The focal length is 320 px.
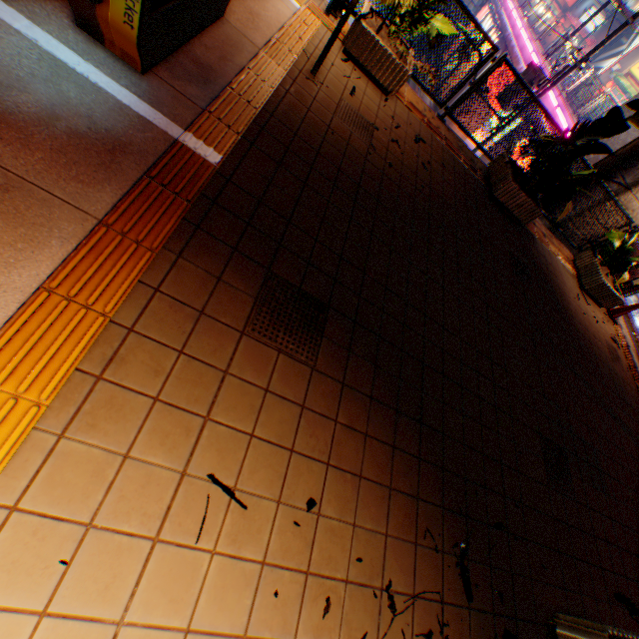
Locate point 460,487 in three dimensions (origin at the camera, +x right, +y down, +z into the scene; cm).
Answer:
(122, 145, 275)

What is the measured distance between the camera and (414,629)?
6.69 ft

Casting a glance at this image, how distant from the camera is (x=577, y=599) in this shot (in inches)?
121

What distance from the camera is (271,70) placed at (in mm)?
3521

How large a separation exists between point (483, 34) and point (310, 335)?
6174mm

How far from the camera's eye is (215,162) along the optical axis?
2.56 m

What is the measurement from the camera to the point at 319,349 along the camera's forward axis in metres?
2.45

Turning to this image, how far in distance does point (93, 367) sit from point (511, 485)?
145 inches

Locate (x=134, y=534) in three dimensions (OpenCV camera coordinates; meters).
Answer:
(-0.85, 0.98, 1.46)

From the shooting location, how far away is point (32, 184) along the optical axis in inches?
69.6

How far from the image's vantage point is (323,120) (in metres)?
3.77

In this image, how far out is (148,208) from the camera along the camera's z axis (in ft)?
6.82

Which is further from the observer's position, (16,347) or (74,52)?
(74,52)

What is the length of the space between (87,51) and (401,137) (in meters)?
3.99

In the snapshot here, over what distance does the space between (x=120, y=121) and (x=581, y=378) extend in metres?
6.90

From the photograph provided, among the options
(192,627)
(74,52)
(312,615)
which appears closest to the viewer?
(192,627)

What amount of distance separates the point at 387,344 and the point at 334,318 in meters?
0.60

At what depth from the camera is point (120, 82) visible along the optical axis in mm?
2350

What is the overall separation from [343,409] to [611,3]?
26.3m

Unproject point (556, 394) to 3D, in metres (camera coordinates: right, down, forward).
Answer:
(3.35, 1.06, 4.51)

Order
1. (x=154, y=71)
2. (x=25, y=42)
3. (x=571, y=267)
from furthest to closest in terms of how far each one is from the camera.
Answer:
1. (x=571, y=267)
2. (x=154, y=71)
3. (x=25, y=42)

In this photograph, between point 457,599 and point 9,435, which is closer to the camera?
point 9,435

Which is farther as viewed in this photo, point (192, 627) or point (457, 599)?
point (457, 599)
